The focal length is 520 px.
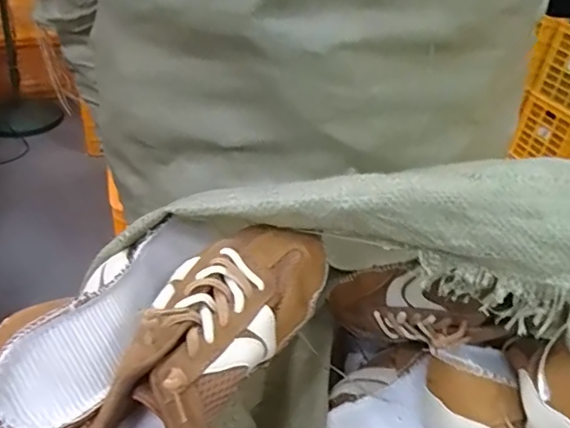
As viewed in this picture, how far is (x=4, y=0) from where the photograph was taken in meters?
2.37

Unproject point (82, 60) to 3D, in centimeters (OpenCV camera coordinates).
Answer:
(-44.8, -33.7, 113.8)

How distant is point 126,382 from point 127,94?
40.5cm

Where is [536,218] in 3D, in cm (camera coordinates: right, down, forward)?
(14.6, 0.3, 31.2)

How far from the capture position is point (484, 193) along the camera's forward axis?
31.9 cm

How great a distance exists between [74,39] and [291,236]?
95.6 cm

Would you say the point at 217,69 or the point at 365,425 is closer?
the point at 365,425

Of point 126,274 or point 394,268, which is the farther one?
point 394,268

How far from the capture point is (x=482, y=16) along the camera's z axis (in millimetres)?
538

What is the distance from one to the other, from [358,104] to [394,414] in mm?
298

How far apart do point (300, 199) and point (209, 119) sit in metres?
0.26

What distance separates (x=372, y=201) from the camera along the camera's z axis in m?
0.32

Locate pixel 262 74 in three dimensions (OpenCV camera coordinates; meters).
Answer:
(-0.022, -0.134, 0.509)

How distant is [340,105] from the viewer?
524 millimetres

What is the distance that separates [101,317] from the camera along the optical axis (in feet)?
0.99

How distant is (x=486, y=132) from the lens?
0.71m

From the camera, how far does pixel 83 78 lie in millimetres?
1196

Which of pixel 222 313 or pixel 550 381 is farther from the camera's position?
pixel 550 381

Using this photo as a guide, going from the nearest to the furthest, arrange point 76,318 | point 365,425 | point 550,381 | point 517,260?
point 76,318
point 517,260
point 550,381
point 365,425

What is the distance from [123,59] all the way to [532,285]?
458 millimetres

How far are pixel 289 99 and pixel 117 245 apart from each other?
23.6cm

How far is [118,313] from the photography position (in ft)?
1.03

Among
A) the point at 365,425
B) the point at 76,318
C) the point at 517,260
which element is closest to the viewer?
the point at 76,318
